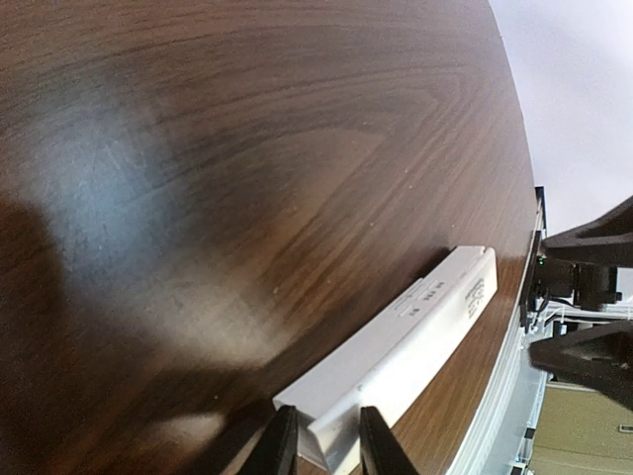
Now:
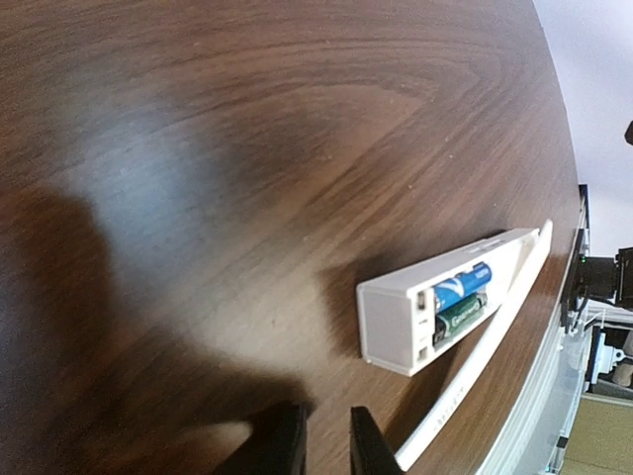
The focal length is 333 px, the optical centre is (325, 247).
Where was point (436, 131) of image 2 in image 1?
[396, 164]
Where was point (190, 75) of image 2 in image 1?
[158, 140]
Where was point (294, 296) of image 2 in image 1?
[268, 344]
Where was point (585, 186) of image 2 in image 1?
[541, 188]
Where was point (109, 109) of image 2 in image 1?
[80, 184]
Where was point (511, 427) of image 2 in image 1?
[477, 426]
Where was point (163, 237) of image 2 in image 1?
[145, 307]
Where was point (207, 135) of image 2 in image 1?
[178, 202]
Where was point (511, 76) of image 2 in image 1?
[470, 93]
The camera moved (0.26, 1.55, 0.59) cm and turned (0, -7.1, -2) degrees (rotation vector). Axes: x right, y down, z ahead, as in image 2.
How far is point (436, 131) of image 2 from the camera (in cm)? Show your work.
In image 1: (396, 164)
Lens distortion: too large to triangulate
Depth by eye ~ 14.2 cm
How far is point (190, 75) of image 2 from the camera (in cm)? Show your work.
In image 1: (158, 140)
Lens distortion: too large to triangulate
Depth by eye ~ 7.2 cm
